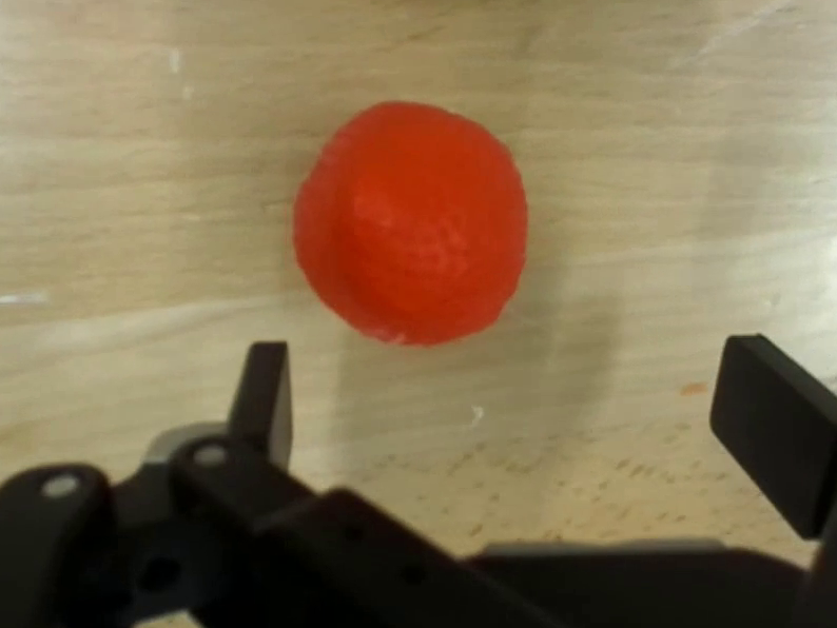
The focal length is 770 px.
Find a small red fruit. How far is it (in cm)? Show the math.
Location: (408, 222)
Endpoints: (293, 213), (527, 234)
Size in pixels = √((527 − 293)² + (234 − 213)²) = 235 px
Actual size ≈ 4.4 cm
Depth = focal length × actual size ÷ size in pixels = 770 × 4.4 ÷ 235 = 14.4 cm
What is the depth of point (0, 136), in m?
0.165
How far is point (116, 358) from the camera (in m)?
0.175
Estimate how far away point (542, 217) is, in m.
0.166
